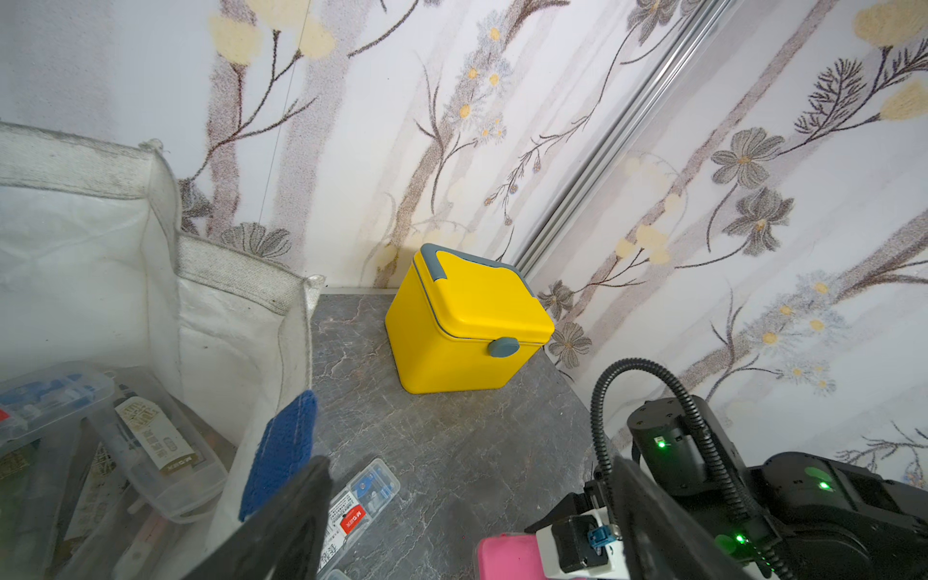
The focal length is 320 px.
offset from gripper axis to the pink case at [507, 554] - right by 0.032 meters, down by 0.249 meters
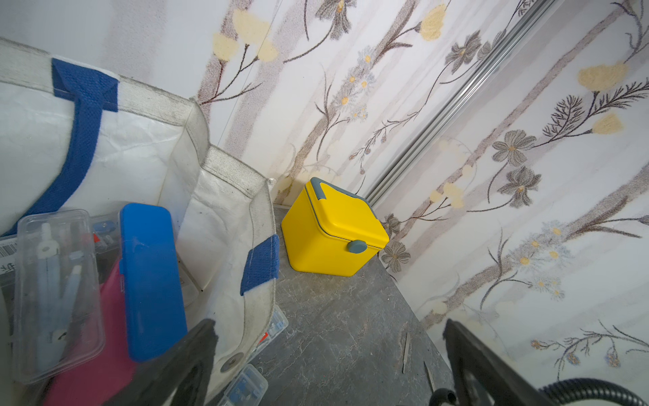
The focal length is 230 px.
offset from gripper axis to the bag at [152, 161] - left by 0.201 meters, up by 0.010 meters
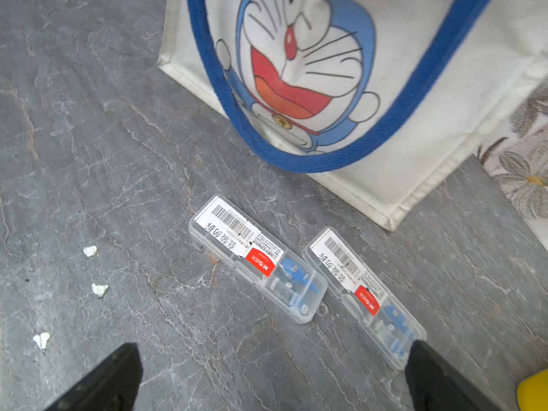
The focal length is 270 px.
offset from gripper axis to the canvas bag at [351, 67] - right by 0.048 meters, up by 0.087 meters
